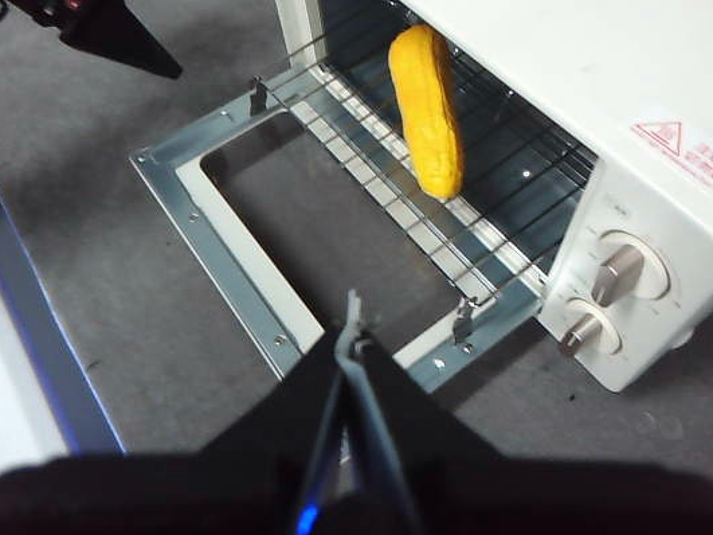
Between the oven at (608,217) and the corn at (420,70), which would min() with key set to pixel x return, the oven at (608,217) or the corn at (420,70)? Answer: the corn
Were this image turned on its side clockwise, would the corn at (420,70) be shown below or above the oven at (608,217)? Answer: above
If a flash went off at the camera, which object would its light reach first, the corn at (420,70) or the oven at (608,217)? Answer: the oven
